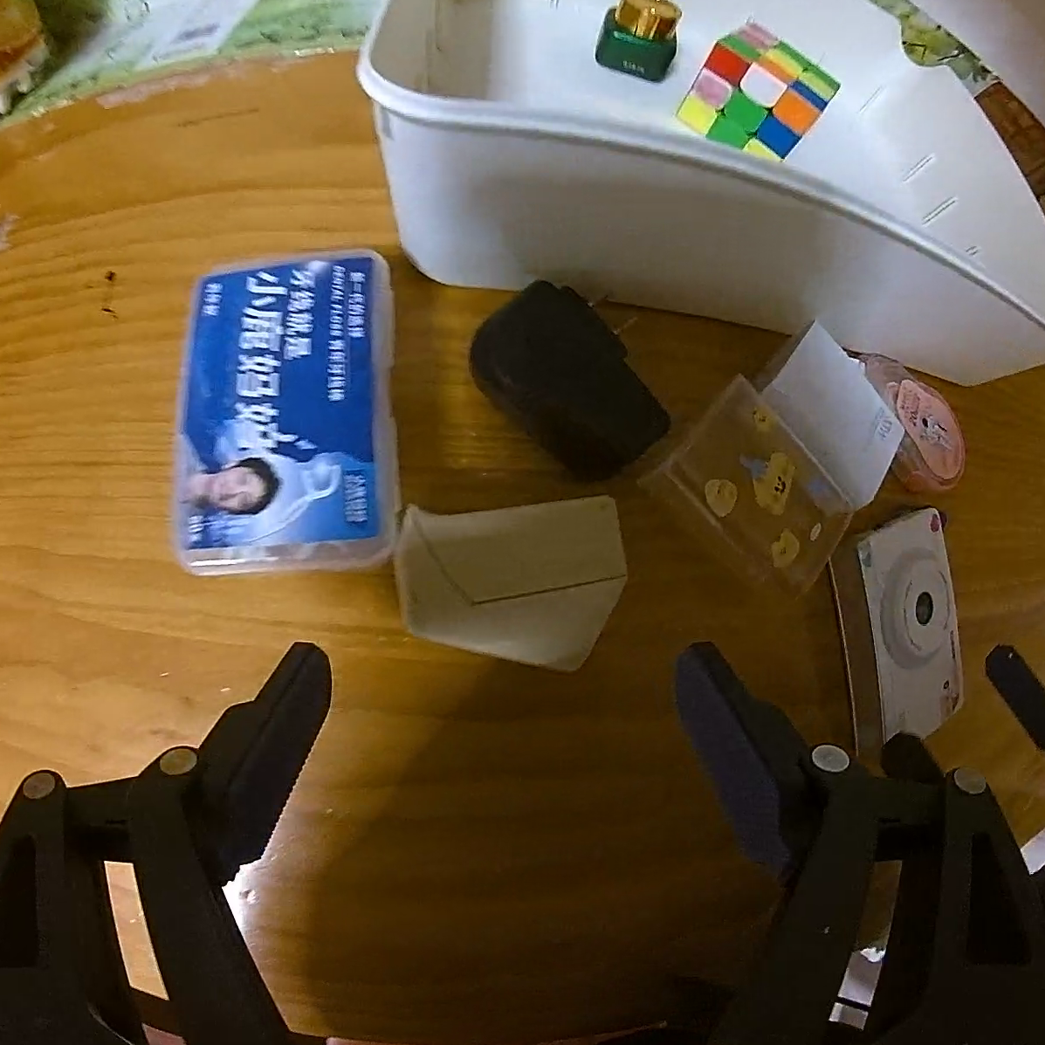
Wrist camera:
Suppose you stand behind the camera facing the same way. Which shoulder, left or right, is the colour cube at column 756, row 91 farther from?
Left.
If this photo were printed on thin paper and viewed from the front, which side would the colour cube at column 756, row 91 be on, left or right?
Right.
